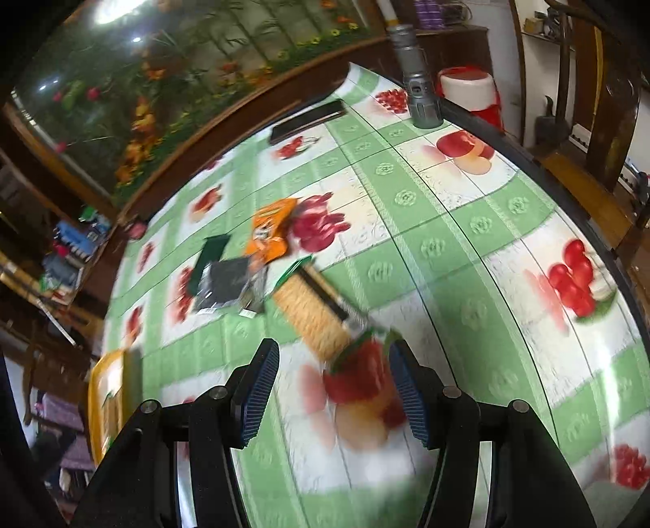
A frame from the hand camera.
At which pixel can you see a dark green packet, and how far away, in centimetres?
(211,254), 32cm
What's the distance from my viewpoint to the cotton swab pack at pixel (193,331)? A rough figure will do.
Not in frame
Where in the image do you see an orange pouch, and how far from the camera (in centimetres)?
(270,236), 26cm
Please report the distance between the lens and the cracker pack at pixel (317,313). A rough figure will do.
20cm
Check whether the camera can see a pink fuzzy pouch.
No
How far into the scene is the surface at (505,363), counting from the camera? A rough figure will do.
14cm
